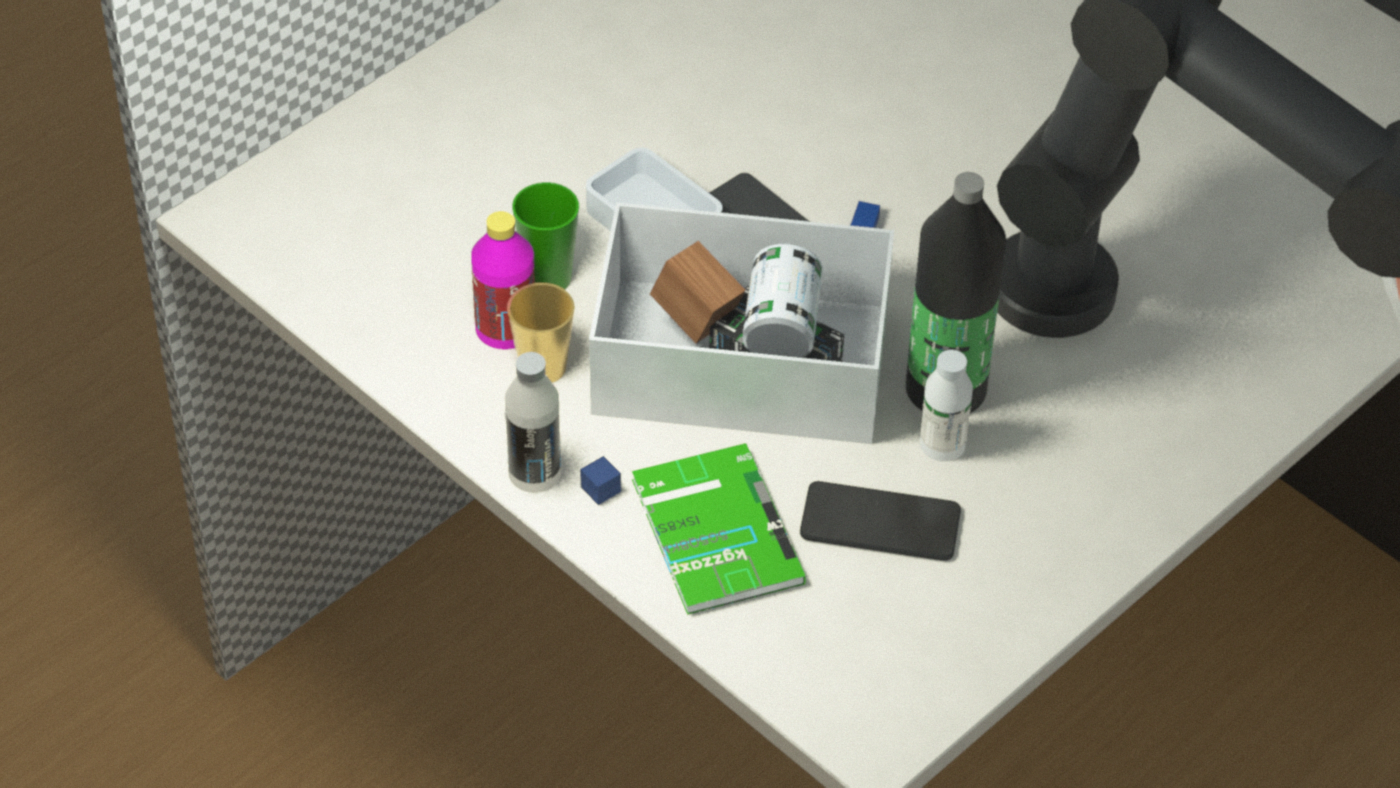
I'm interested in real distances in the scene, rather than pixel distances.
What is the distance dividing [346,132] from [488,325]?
0.376m

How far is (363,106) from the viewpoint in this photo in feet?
11.923

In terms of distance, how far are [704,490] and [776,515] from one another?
0.265ft

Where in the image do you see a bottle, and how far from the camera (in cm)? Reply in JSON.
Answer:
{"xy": [498, 278], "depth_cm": 330.4}

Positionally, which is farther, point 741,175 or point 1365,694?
point 1365,694

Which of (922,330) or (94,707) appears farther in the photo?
(94,707)

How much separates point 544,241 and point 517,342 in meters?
0.123

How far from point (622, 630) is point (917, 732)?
1.201 m

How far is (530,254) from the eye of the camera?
3.319 m

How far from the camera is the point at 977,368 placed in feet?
10.784

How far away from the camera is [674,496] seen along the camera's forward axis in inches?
127.55

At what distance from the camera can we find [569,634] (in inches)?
166.16

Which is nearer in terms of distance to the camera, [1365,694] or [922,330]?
[922,330]

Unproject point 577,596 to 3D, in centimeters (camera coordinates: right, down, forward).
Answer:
(-16.7, 27.5, 426.3)

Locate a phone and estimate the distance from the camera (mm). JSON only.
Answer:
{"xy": [880, 520], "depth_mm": 3231}

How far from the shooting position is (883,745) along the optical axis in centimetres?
305.7

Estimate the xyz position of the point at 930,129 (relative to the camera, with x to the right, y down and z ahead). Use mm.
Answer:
(267, -306, 3623)

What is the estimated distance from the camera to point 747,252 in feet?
11.145

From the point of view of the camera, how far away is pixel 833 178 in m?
3.569
